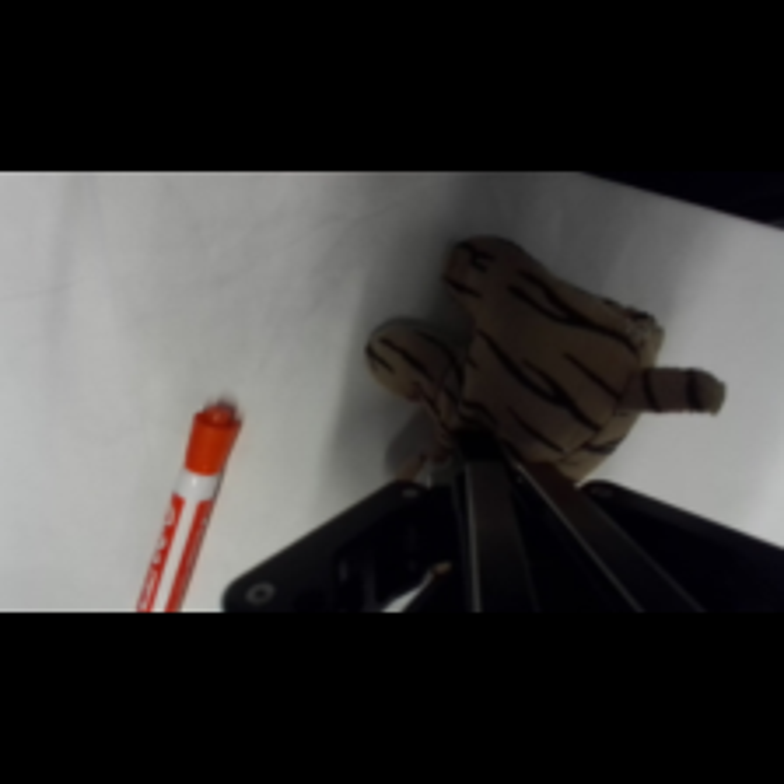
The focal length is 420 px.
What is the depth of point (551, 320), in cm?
14.5
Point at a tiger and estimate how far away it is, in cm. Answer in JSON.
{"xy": [526, 358], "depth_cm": 14.6}
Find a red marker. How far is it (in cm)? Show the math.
Pixel: (190, 509)
Endpoints: (170, 502), (210, 515)
Size in the image = √((210 − 170)² + (515 − 502)²) = 42 px
Real size ≈ 1.8 cm
Depth = focal length × real size / size in the image = 420 × 1.8 / 42 = 18.0 cm
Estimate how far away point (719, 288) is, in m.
0.182
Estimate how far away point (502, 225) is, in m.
0.175
